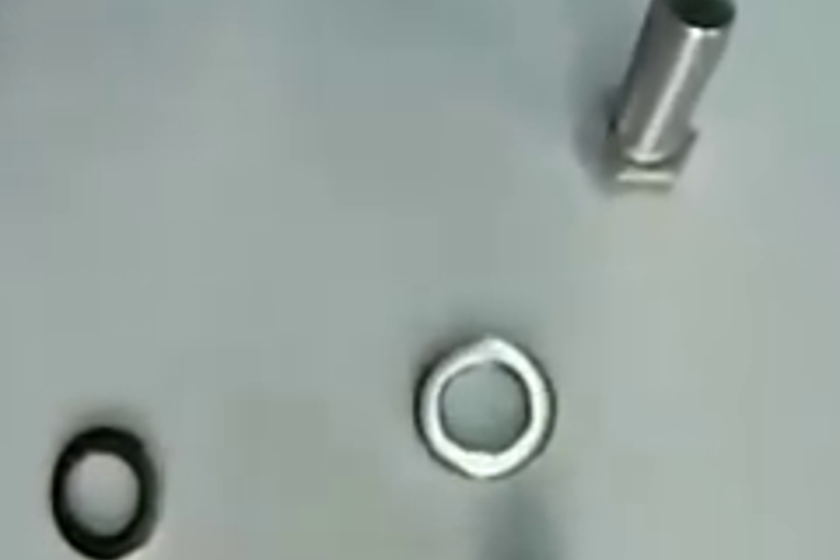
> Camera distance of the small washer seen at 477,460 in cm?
18.0
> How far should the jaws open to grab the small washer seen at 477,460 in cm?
3.4
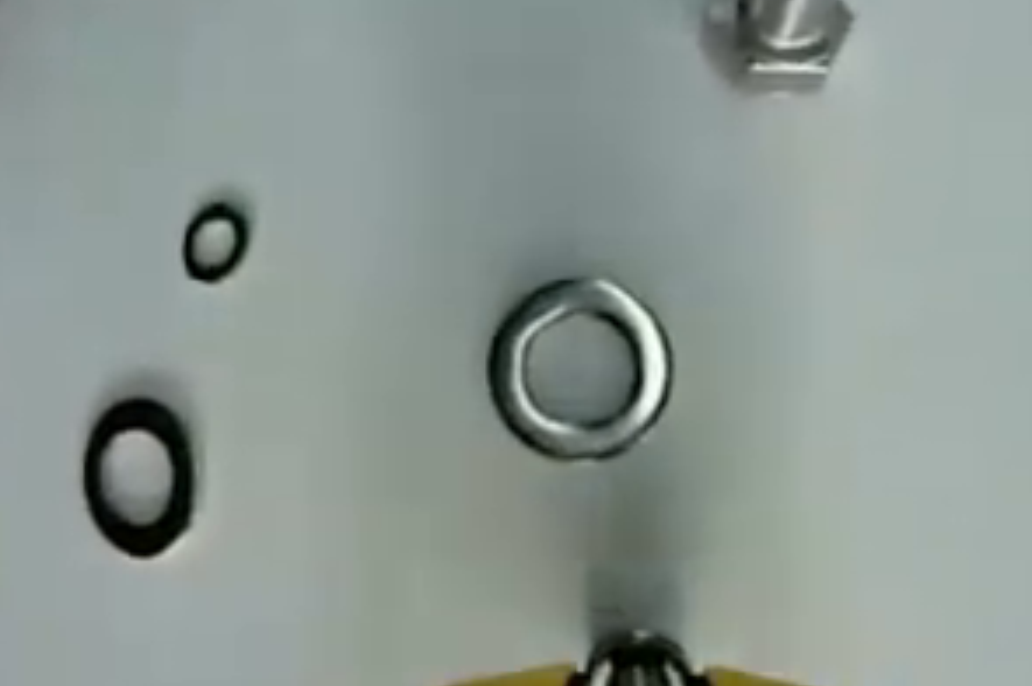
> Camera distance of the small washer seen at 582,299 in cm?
14.5
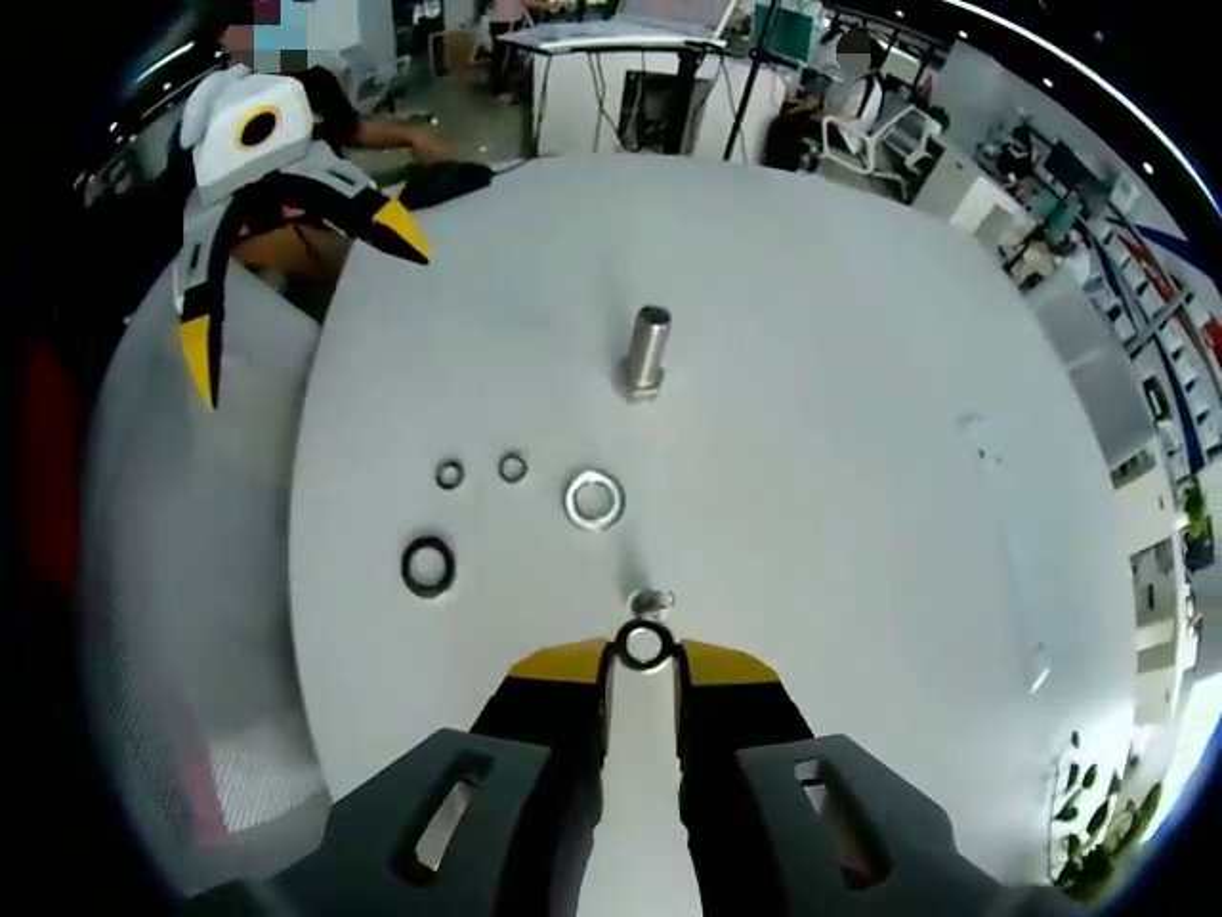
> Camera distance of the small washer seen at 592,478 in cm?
23.5
